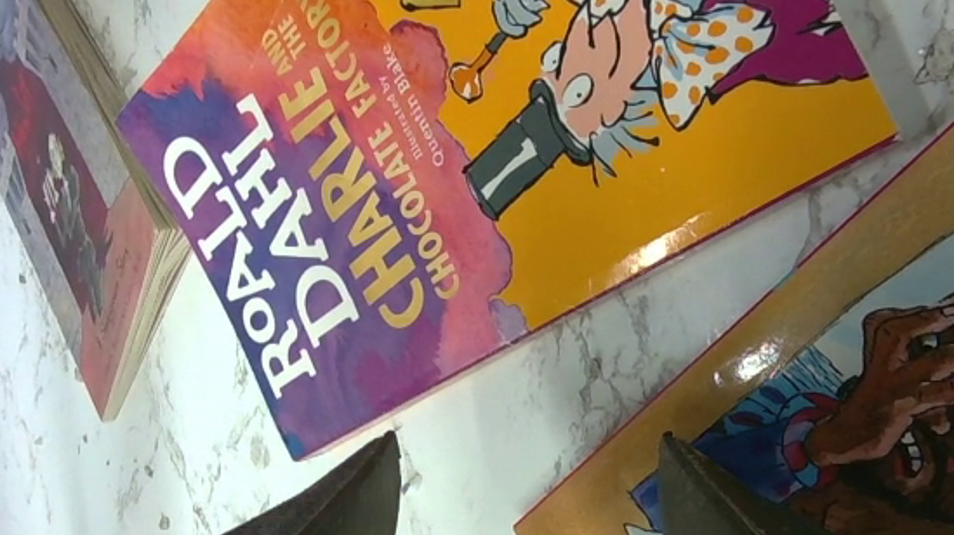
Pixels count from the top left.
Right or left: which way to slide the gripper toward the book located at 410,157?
left
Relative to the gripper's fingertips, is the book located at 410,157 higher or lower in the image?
higher
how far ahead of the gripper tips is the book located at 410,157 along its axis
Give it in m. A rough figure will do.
0.07 metres
